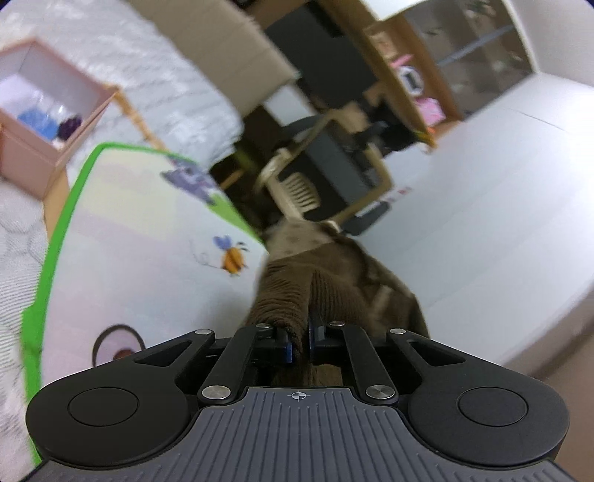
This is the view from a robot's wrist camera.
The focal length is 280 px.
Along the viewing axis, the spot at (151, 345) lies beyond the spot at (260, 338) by 124 mm.
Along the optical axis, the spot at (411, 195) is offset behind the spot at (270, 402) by 1480 mm.
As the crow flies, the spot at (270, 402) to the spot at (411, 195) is 1660 mm.
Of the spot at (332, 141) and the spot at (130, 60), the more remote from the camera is the spot at (332, 141).
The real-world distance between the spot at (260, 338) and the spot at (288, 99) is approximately 1340 mm.
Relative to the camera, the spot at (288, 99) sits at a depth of 1217 mm.
